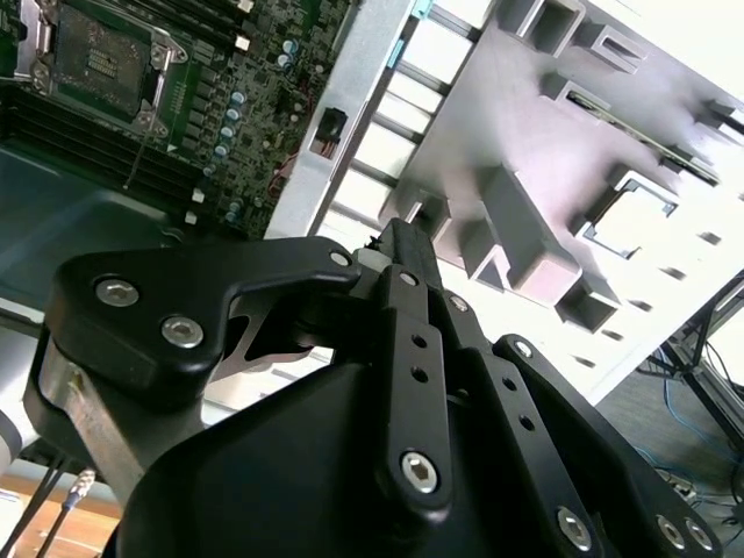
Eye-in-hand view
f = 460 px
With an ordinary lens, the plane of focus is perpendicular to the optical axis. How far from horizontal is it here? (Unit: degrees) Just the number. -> 34
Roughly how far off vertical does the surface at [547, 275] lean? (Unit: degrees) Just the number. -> 89
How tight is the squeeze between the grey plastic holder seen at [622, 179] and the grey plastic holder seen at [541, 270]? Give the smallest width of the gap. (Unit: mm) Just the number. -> 66
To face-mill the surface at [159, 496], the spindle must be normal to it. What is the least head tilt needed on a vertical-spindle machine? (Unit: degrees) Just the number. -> 89
